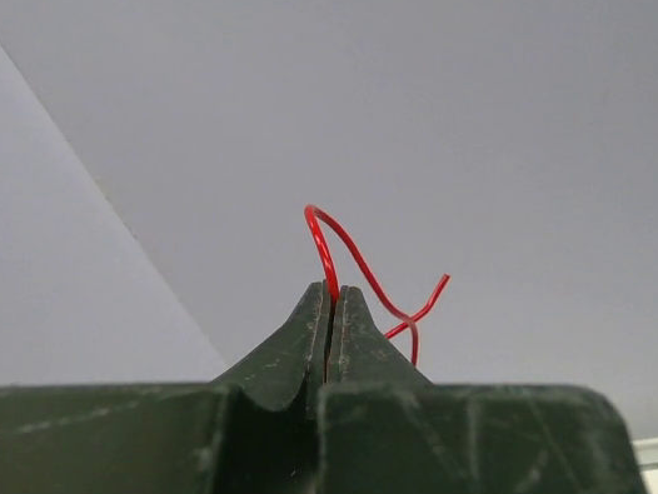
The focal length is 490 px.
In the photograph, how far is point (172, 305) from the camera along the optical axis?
59.4 cm

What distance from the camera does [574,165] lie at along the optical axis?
456mm

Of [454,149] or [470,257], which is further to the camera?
[470,257]

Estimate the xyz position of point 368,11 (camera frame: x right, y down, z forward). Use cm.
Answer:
(3.3, -19.6, 40.2)

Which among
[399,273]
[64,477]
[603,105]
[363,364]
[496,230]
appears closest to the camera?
[64,477]

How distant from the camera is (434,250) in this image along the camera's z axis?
531 millimetres

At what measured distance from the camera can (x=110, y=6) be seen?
42.3 centimetres

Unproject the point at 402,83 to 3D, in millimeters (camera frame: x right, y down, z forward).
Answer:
(66, -147, 432)

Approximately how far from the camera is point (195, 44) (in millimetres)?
433

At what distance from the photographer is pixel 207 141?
48.9 cm

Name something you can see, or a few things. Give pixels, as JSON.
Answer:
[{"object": "red strand", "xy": [323, 245]}]

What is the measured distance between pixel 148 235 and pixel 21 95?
0.181 meters

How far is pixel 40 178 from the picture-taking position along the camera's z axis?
47.3 cm

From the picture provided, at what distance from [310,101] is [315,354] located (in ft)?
1.289

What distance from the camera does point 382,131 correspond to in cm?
46.1

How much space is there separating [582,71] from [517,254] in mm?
197

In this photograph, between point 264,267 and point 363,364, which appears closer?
point 363,364

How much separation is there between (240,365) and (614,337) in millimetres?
606
